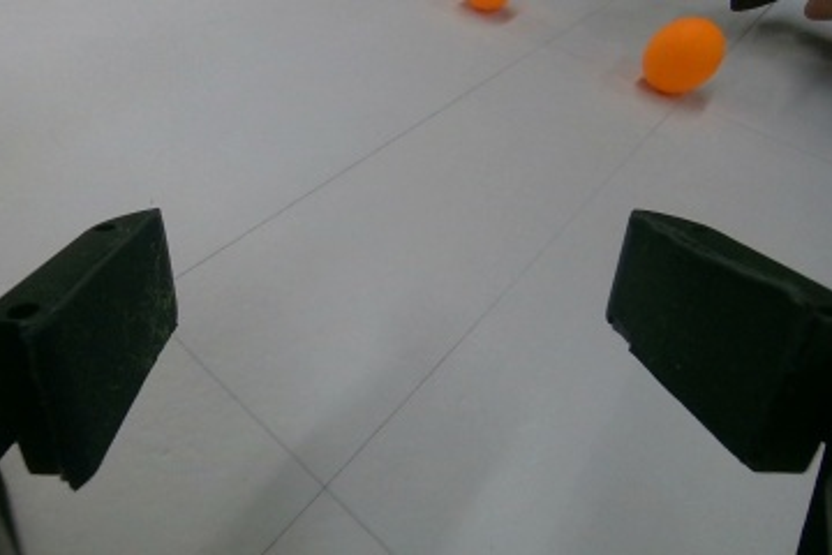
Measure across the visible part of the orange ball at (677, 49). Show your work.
Real size ≈ 3.7 cm
Endpoints: (659, 31), (705, 77)
Size in pixels = √((705 − 659)² + (77 − 31)²) = 65 px
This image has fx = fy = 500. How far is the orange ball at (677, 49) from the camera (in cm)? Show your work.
Depth = focal length × real size ÷ size in pixels = 500 × 3.7 ÷ 65 = 28.5 cm
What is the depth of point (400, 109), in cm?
26.8
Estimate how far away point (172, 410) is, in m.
0.15
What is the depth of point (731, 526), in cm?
14.3
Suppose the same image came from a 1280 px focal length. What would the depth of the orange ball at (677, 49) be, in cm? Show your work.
Depth = focal length × real size ÷ size in pixels = 1280 × 3.7 ÷ 65 = 72.9 cm
